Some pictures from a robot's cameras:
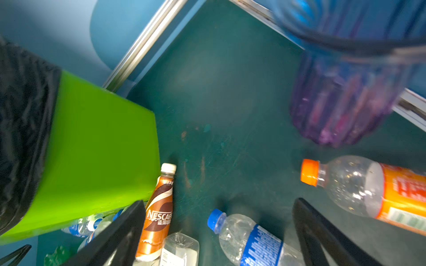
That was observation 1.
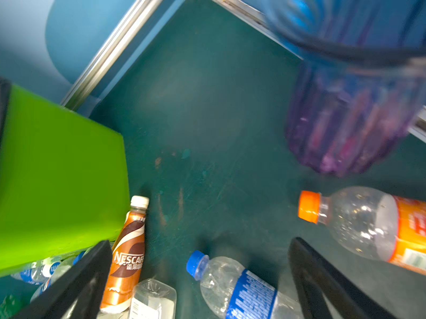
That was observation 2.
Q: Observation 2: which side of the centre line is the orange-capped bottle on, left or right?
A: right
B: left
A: A
